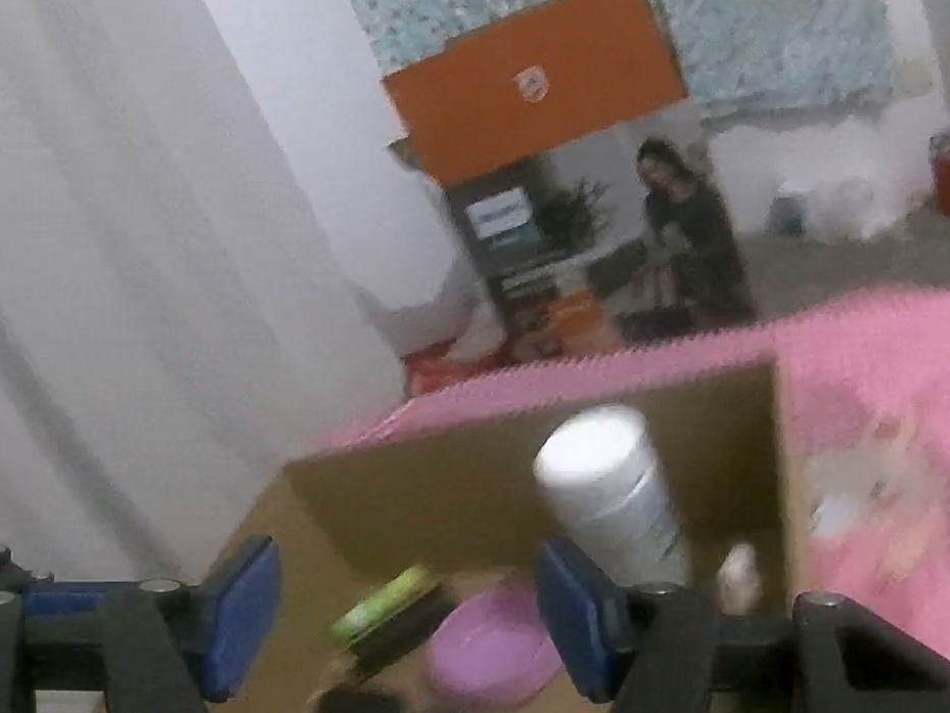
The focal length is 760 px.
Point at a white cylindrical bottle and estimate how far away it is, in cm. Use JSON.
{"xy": [615, 491], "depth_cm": 32.6}
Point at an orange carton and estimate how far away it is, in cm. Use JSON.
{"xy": [538, 82], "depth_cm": 108.3}
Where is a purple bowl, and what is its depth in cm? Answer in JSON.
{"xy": [487, 644], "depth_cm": 39.0}
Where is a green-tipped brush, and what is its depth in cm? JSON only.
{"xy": [382, 609], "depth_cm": 44.9}
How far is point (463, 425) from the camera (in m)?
0.403
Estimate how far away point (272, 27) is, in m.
1.521
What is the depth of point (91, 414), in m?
1.277
